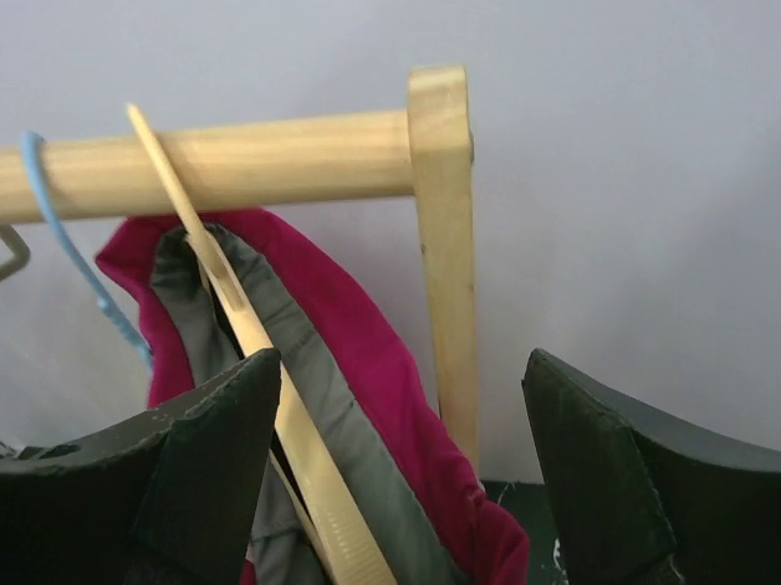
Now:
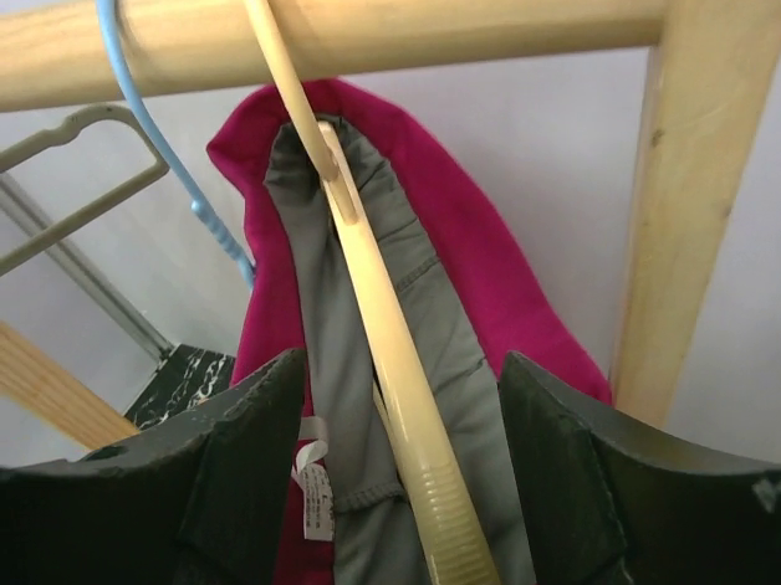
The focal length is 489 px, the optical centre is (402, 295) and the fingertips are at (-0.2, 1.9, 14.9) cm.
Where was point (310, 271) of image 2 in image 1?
[200, 356]
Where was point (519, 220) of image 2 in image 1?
[374, 291]
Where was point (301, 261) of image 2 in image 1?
[191, 349]
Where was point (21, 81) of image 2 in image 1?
out of view
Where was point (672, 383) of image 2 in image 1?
[476, 401]
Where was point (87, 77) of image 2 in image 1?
[5, 210]
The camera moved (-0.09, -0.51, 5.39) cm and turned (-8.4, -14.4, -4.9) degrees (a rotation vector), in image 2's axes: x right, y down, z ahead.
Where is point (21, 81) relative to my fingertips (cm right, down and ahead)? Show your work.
Match in image 1: out of view, so can't triangulate
Depth ~ 14.3 cm
Right of the camera ~ -11.3 cm
Down from the camera ~ -6.4 cm
Offset = (right, down, depth) - fingertips = (-11.3, -6.4, 14.3) - (-0.2, 1.9, 14.9) = (-11.1, -8.3, -0.6) cm
Would the fingertips close on that exact spot? no
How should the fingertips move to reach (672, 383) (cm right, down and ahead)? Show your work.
Match in image 1: (476, 401)
Lens distortion: small
With the camera's turn undone = (476, 401) rotated by (8.4, 14.4, 4.9) degrees = (599, 344)
Shift in x = 599 - 672 = -73 px
Pixels from centre = 599 - 402 = 197 px
Depth = (focal length * move right - pixels from centre * move ahead) / shift = (489 * (-0.09) - 197 * 5.39) / (-73) = (-44.01 - 1061.83) / (-73) = -1105.84 / (-73) = 15.1 cm
Right of the camera = (x - centre x) * depth / focal length = (672 - 402) * 15.1 / 489 = 8.3 cm
Down from the camera = (y - centre y) * depth / focal length = (383 - 295) * 15.1 / 489 = 2.7 cm
Offset = (right, down, depth) - fingertips = (8.3, 2.7, 15.1) - (-0.2, 1.9, 14.9) = (8.5, 0.8, 0.2) cm
Would the fingertips close on that exact spot? no
